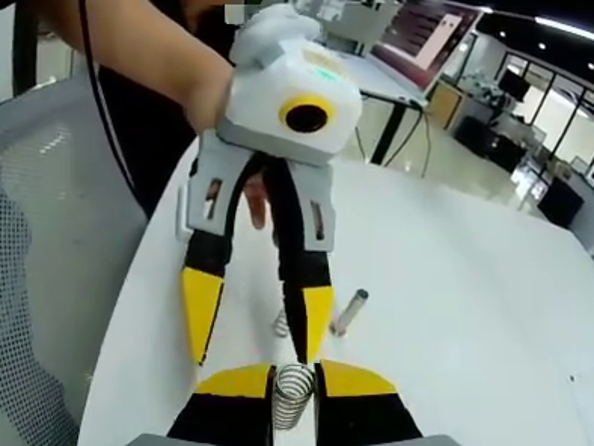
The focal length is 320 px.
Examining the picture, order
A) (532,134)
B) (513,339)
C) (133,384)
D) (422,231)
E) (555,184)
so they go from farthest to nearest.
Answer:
(532,134) → (555,184) → (422,231) → (513,339) → (133,384)

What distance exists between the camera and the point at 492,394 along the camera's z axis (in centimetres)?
26.6

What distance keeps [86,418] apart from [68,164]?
0.667 ft

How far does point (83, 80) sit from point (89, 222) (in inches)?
5.07

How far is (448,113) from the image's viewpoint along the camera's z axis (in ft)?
14.19

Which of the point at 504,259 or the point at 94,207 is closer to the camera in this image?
the point at 94,207

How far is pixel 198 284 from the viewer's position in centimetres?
15.7

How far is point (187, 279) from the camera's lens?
15.6 cm

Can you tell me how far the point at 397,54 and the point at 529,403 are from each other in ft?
2.50

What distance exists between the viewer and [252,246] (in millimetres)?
350

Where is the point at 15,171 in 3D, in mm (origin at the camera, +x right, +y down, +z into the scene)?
(-205, -39, 164)

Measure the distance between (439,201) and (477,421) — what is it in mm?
452

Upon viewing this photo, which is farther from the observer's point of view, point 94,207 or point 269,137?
point 94,207

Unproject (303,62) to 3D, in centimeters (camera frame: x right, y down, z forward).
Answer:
(0.4, -8.1, 14.7)

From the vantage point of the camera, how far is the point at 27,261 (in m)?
0.18

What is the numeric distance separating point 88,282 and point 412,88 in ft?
2.16

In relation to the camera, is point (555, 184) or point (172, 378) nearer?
point (172, 378)

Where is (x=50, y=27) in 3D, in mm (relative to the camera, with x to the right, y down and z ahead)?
(-227, -184, 188)

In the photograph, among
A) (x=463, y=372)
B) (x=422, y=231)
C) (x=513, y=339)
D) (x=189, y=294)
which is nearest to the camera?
(x=189, y=294)

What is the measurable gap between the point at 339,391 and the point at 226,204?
0.12 m

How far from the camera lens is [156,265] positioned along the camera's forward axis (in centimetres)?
28.7

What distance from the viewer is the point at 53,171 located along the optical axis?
203mm

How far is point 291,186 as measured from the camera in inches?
7.77
